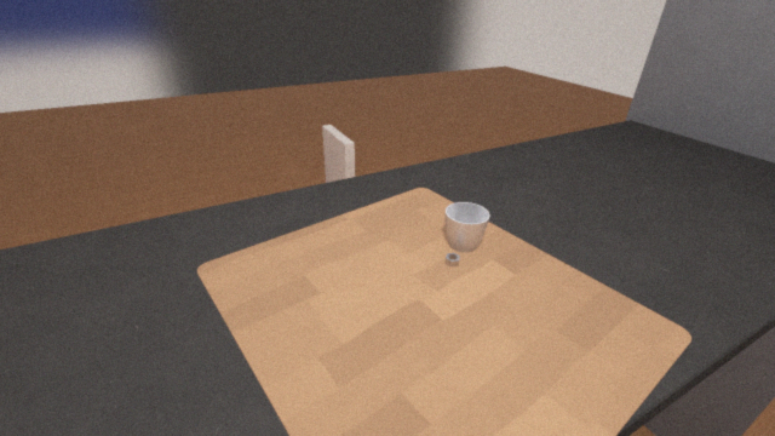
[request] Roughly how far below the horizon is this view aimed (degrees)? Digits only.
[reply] 31
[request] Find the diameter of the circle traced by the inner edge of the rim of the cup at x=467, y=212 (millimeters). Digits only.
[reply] 51
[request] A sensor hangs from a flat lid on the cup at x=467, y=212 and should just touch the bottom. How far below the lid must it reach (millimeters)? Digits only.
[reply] 42
